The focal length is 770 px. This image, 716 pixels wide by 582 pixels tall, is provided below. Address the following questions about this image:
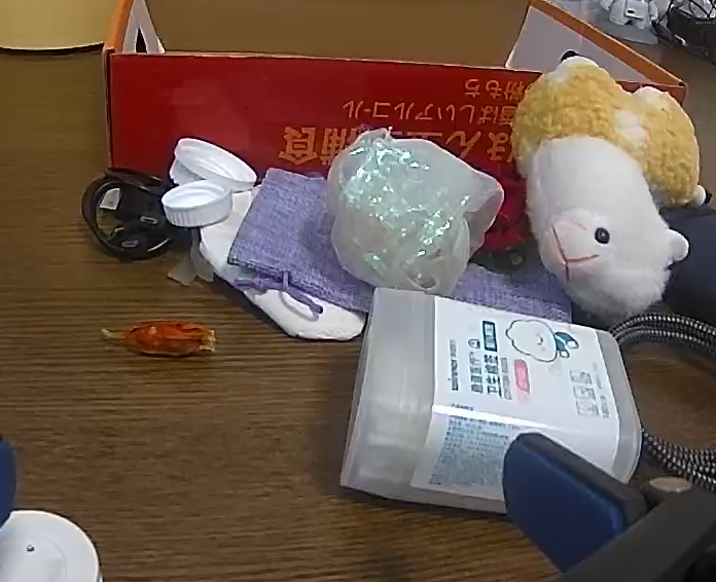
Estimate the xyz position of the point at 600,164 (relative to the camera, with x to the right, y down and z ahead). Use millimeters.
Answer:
(102, -52, 307)

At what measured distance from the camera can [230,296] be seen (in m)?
0.311

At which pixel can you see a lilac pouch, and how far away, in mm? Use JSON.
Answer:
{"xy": [294, 243], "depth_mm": 310}

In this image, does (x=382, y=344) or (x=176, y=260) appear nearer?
(x=382, y=344)

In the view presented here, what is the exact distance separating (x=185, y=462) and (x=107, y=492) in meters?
0.027

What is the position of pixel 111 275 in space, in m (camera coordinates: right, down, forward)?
(-0.104, -0.006, 0.314)

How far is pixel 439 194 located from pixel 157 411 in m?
0.126

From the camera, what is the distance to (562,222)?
29.6cm

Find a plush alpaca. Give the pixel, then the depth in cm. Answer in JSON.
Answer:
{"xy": [604, 180], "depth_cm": 30.4}

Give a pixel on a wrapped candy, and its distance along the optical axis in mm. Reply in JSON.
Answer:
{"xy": [164, 336], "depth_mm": 266}

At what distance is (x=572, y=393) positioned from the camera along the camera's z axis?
21.7cm

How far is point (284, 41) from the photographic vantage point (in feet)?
1.907

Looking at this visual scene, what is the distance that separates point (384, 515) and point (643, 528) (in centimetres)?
14.3

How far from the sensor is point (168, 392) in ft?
0.849

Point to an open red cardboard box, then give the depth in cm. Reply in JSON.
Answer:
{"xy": [308, 100], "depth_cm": 37.5}

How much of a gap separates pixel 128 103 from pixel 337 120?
0.106 meters

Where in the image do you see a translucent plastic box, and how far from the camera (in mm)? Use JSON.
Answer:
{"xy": [494, 395], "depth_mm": 210}

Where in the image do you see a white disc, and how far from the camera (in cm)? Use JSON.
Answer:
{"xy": [41, 573], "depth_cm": 17.7}

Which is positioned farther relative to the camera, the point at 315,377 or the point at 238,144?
the point at 238,144

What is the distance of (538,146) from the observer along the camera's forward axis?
1.076 ft

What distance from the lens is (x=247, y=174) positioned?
364 millimetres

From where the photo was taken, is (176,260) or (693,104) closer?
(176,260)

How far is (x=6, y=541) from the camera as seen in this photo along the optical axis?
0.182m
